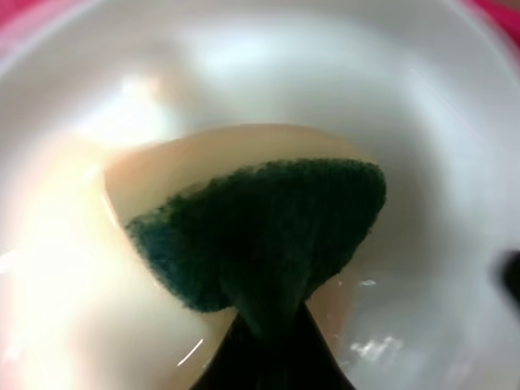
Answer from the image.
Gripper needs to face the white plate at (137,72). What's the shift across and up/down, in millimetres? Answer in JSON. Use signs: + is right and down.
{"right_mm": -34, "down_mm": -61}
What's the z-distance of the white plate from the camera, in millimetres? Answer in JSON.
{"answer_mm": 89}
